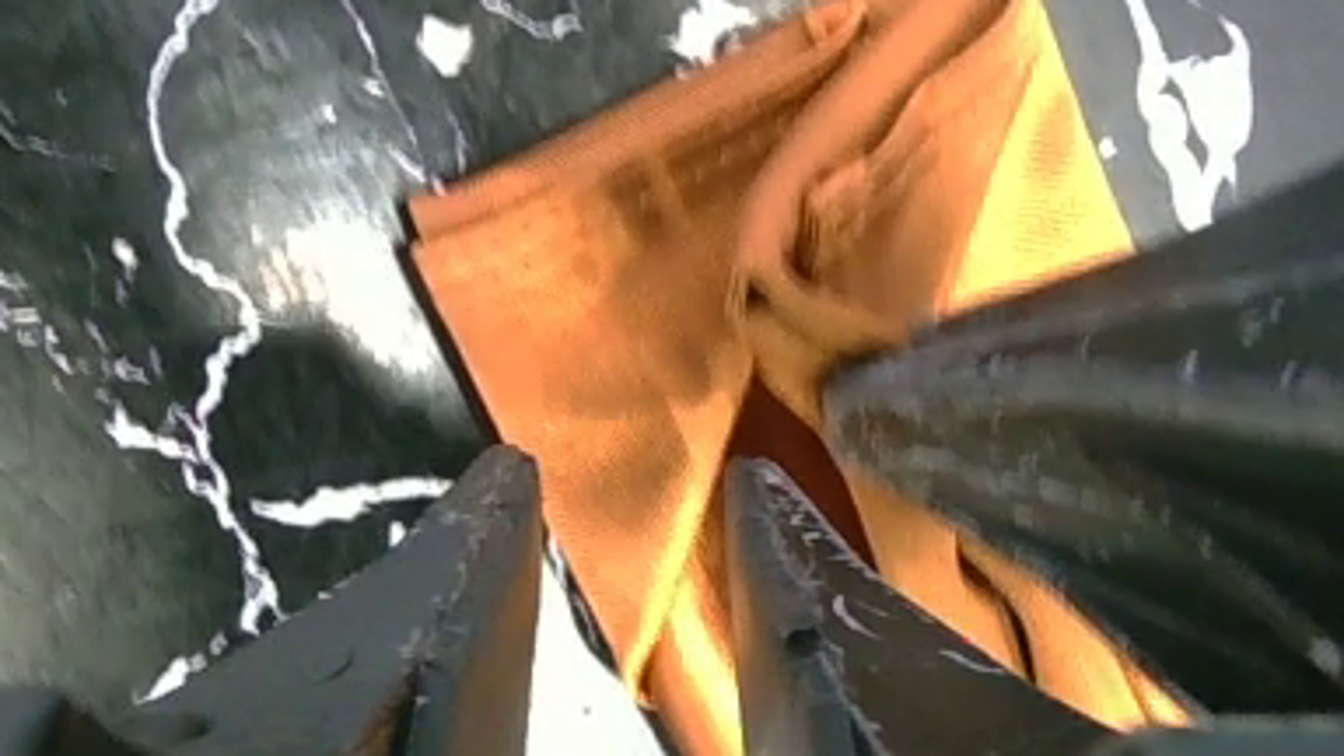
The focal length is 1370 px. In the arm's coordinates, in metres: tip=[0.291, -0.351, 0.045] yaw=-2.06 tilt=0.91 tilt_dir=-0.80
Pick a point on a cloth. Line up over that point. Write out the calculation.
Cloth: at (649, 288)
Spot straight below the gripper: (575, 473)
Gap right in the picture ~ 0.008 m
Gap up in the picture ~ 0.023 m
Picture right, in the arm's axes = (cos(yaw), sin(yaw)) = (cos(-2.06), sin(-2.06)) = (-0.470, -0.883)
Picture up, in the arm's axes = (-sin(yaw), cos(yaw)) = (0.883, -0.470)
Move = gap right * picture right + gap up * picture up = 0.008 * (-0.470, -0.883) + 0.023 * (0.883, -0.470) = (0.017, -0.018) m
Target = tip + move = (0.291, -0.351) + (0.017, -0.018) = (0.308, -0.369) m
Distance to move = sqrt(0.017**2 + (-0.018)**2) = 0.025 m
Lined up to begin with (within 0.02 m)? 0.025 >= 0.02, so no
